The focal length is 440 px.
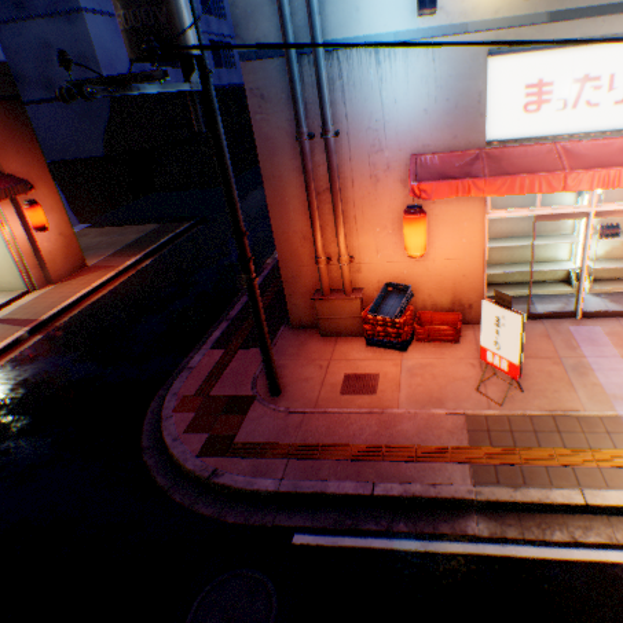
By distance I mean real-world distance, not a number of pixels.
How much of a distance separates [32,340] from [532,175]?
12.9 m

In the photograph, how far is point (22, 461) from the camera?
8.40 m

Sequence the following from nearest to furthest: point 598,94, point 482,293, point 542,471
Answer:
point 542,471 < point 598,94 < point 482,293

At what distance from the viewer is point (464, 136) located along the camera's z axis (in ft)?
25.4

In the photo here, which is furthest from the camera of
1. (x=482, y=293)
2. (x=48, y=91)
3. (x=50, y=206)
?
(x=48, y=91)

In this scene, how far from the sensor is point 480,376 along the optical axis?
756 cm

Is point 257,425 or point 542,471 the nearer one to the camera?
point 542,471

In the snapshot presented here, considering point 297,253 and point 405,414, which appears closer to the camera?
point 405,414

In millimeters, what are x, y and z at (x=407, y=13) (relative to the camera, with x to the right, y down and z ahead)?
(1635, -5010, 7050)

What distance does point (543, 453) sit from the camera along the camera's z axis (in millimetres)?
6145

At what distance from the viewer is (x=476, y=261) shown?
881 centimetres

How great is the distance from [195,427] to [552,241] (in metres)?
8.53

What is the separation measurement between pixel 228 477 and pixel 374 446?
2243 mm

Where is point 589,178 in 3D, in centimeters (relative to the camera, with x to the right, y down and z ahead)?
(460, -220, 671)

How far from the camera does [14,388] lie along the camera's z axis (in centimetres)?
1066

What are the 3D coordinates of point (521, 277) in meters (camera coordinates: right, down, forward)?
(5.37, -0.86, 10.61)

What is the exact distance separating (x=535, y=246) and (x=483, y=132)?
12.6ft

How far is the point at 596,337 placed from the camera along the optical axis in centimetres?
833

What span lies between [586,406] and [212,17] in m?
31.3

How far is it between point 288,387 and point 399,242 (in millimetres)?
3691

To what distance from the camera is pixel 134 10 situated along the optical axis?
471cm

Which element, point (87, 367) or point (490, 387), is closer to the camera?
point (490, 387)

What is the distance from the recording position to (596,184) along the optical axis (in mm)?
6730
